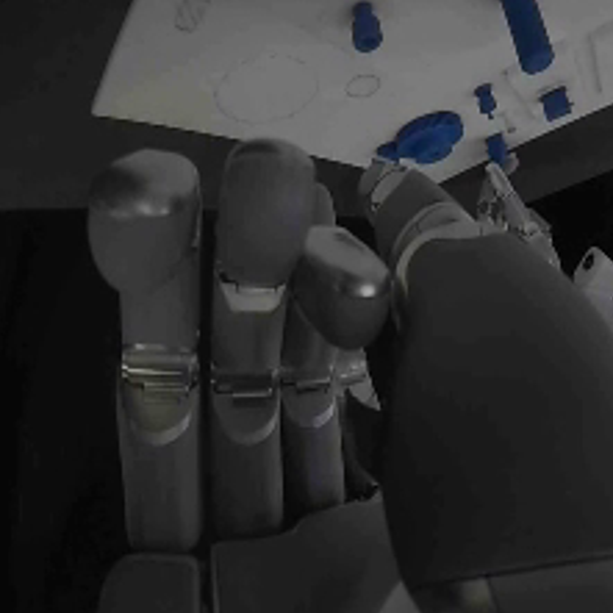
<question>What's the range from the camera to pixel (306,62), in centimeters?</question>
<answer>19.1cm</answer>
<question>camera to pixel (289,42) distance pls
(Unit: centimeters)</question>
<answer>17.5cm</answer>
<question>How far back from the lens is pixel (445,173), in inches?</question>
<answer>16.2in</answer>
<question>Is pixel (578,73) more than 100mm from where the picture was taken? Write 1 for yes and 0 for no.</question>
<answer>1</answer>
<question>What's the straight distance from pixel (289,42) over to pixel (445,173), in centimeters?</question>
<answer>29.7cm</answer>
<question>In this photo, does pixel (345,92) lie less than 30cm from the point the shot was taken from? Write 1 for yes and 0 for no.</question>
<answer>1</answer>
